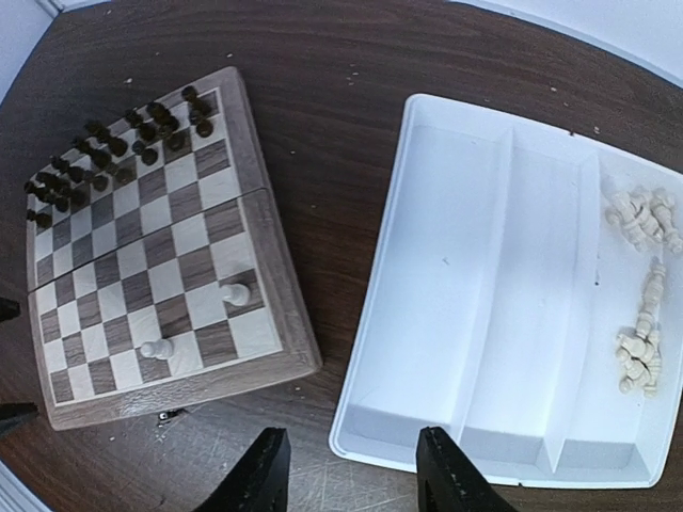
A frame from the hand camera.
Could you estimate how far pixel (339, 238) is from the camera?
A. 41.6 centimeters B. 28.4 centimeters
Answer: B.
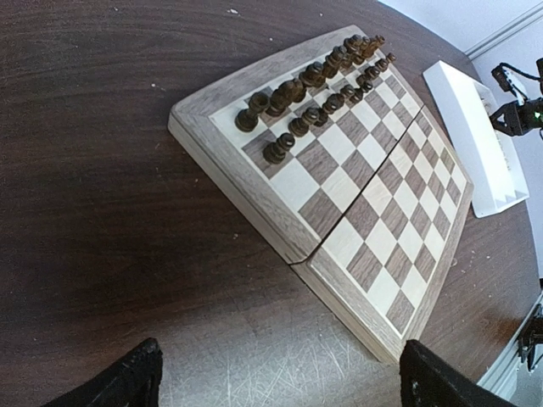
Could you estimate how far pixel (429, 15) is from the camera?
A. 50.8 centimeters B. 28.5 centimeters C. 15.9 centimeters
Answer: A.
